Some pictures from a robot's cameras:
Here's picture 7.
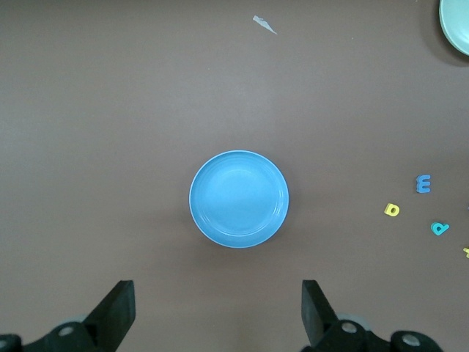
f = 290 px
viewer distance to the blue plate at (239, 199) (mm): 584
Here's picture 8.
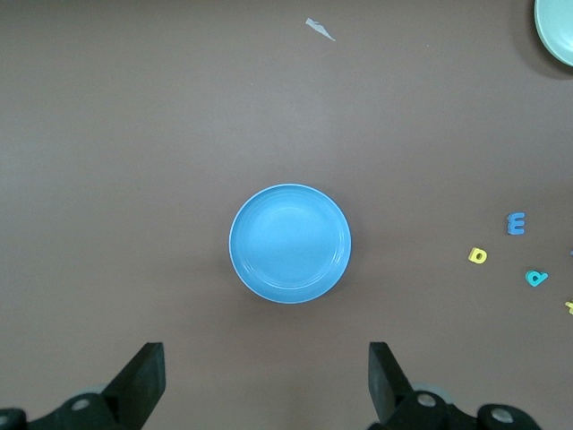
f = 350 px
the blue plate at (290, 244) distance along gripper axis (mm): 418
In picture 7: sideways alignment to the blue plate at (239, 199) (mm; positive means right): +15
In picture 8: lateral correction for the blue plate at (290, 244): right
